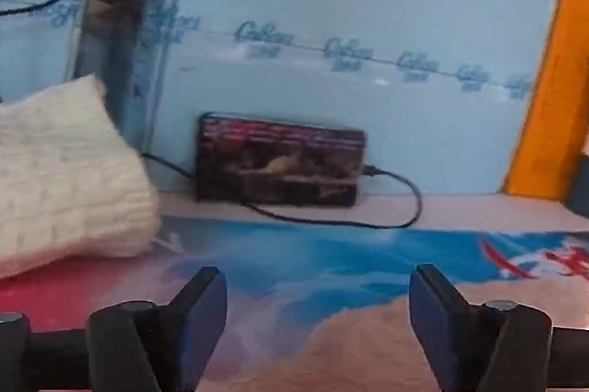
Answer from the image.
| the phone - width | 0.07 m |
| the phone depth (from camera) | 0.49 m |
